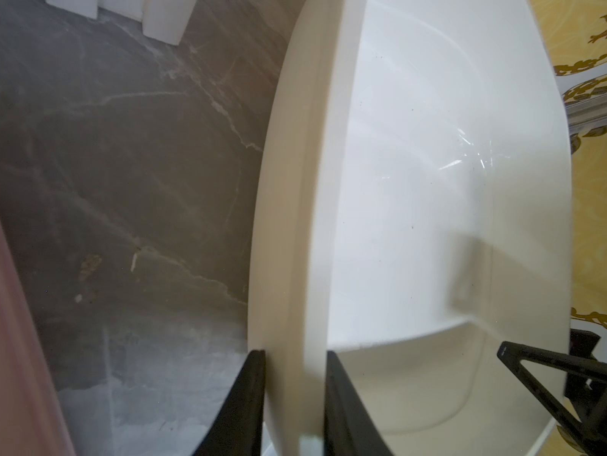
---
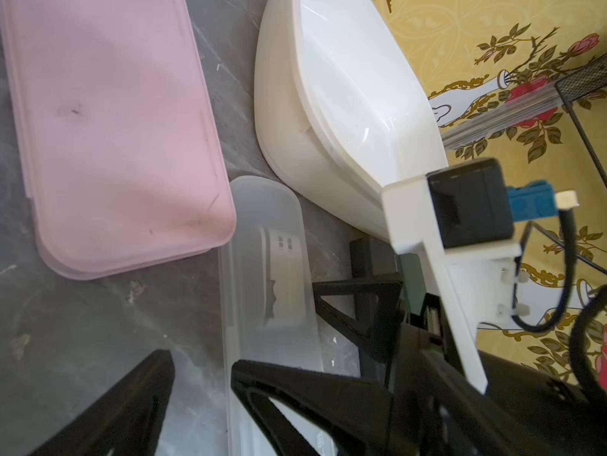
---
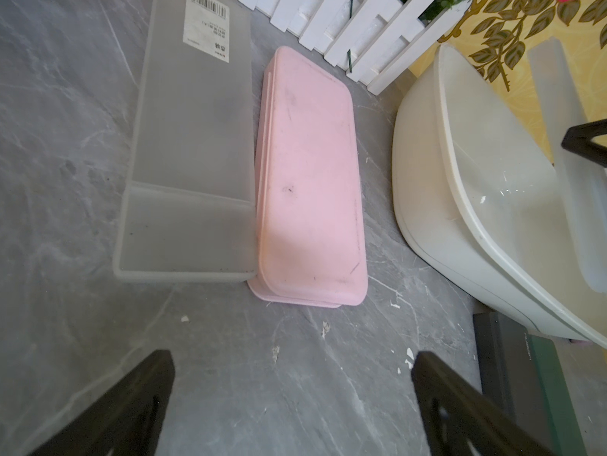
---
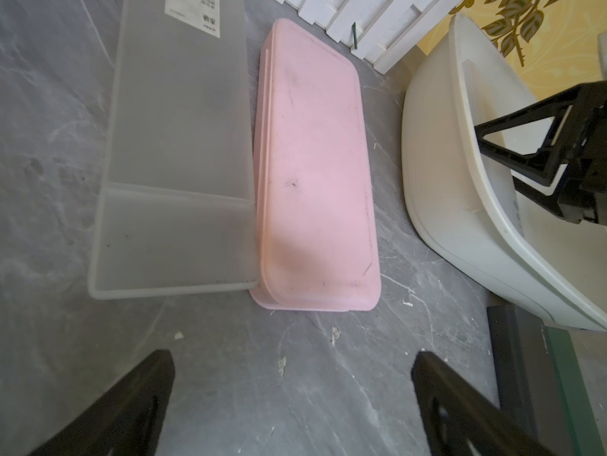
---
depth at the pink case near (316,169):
167 millimeters
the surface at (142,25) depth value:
129 millimeters
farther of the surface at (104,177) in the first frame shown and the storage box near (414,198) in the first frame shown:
the storage box near (414,198) in the first frame shown
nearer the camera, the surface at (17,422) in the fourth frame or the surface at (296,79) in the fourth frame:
the surface at (17,422) in the fourth frame
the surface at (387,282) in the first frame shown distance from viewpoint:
210 millimeters
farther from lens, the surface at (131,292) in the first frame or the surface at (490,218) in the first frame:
the surface at (490,218) in the first frame
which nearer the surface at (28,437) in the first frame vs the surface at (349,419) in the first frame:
the surface at (349,419) in the first frame
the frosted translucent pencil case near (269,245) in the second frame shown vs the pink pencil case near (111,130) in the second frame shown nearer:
the pink pencil case
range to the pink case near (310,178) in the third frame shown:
188 millimeters
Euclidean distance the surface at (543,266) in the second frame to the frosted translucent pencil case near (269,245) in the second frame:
690 millimeters
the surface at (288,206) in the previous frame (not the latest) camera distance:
169 millimeters
